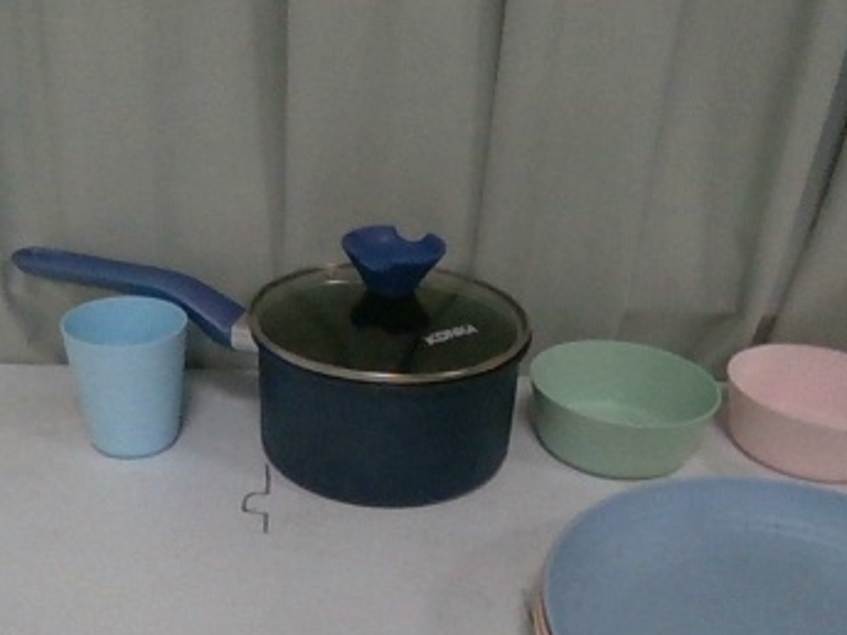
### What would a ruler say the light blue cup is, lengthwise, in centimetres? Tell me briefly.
Around 10.2 cm, longest side.

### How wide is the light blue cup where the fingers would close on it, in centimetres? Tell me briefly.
About 6.5 cm across.

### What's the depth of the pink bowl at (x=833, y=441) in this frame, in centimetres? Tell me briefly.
I'd say 59.7 cm.

